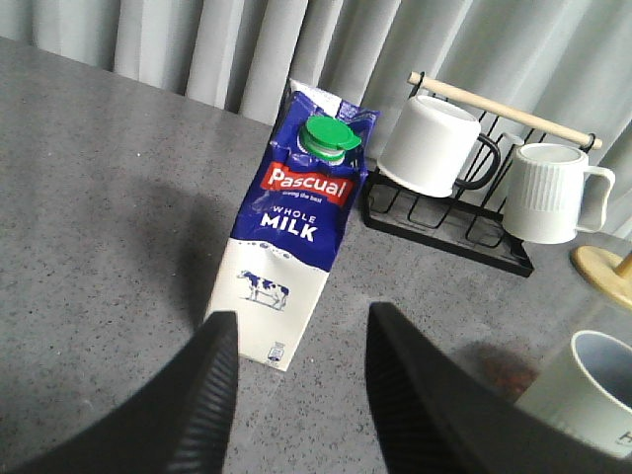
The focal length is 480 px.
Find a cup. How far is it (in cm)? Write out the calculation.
Location: (433, 137)
Edges: (394, 128), (491, 177)
Size in the image = sqrt((491 - 394)^2 + (177 - 128)^2) = 109 px
Actual size ≈ 12.6 cm
Distance from the camera = focal length * actual size / size in the image = 480 * 12.6 / 109 = 55.5 cm
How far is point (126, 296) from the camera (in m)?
0.389
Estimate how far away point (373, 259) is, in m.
0.550
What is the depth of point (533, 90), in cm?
74.0
